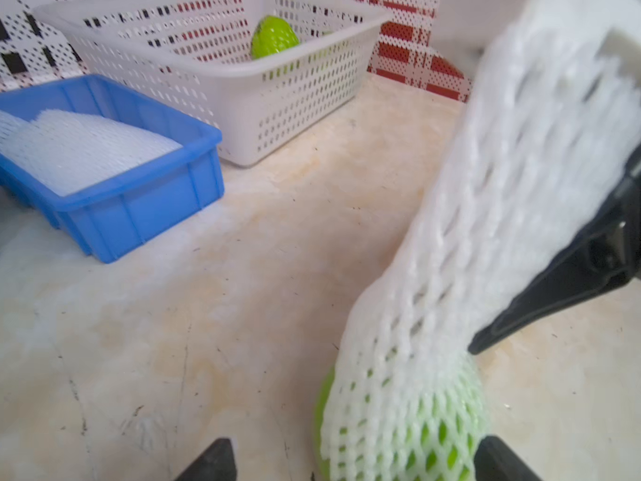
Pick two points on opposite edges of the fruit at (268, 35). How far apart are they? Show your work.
Physical size: about 6.3 cm
Endpoints: (251, 42), (291, 27)
Size in pixels = sqrt((291 - 251)^2 + (42 - 27)^2) = 43 px
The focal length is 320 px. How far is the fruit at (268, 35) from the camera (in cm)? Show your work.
Depth = focal length * physical size / size in pixels = 320 * 6.3 / 43 = 46.9 cm
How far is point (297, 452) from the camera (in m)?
0.173
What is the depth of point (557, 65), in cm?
5.7
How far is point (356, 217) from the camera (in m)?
0.312
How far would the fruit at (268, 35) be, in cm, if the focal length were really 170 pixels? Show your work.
Depth = focal length * physical size / size in pixels = 170 * 6.3 / 43 = 24.9 cm
